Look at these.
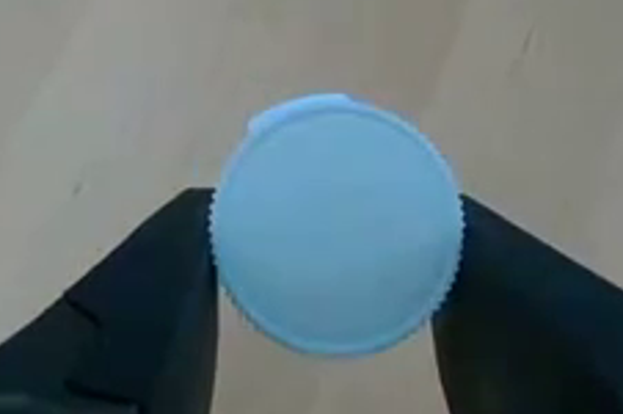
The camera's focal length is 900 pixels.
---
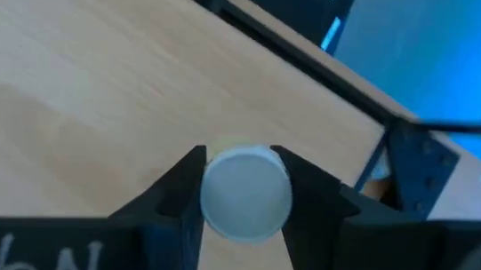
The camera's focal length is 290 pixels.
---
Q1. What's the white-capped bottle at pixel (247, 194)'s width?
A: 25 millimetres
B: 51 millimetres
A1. A

